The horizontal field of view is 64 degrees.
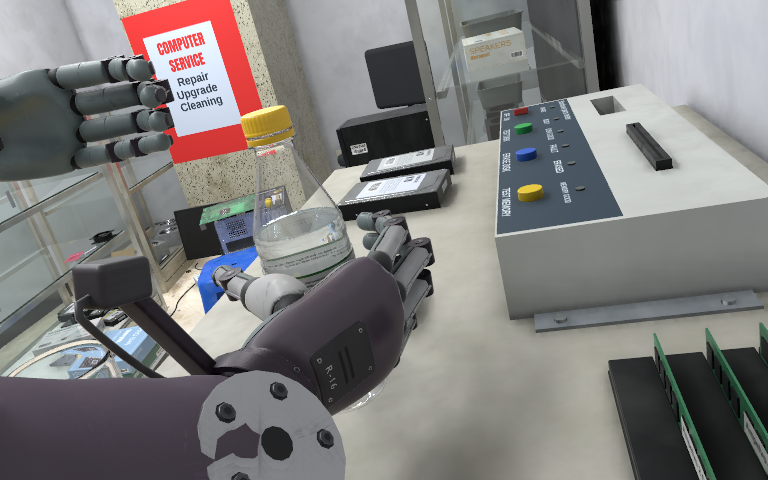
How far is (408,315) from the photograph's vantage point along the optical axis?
378 millimetres

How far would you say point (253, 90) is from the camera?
3.219 m

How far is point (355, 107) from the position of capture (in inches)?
146.34

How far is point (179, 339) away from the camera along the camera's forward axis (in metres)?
0.264

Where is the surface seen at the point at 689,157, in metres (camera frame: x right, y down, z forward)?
(0.272, -0.073, 0.543)

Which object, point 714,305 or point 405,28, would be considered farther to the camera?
point 405,28

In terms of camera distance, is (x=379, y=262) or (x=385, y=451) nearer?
(x=379, y=262)

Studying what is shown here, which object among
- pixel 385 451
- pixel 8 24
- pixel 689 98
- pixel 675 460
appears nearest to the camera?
pixel 675 460

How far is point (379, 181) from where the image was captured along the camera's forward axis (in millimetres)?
908

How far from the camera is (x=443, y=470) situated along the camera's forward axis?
36.4 centimetres

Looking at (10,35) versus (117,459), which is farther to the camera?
(10,35)

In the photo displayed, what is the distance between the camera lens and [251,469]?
15.8 centimetres

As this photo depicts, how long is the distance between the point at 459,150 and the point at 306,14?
2796mm

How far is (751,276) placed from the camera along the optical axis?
453 millimetres

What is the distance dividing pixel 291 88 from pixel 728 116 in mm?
2890

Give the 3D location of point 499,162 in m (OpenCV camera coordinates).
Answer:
(0.127, -0.085, 0.672)

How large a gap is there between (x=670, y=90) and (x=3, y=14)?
11.583 feet

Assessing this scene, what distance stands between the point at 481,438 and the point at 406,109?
77.77 inches

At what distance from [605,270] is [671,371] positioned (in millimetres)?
109

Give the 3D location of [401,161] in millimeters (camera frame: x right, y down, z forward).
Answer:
(28, -127, 992)

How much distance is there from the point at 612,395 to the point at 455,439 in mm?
104

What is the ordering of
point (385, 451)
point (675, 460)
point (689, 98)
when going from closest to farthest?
point (675, 460), point (385, 451), point (689, 98)

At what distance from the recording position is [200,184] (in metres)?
3.495
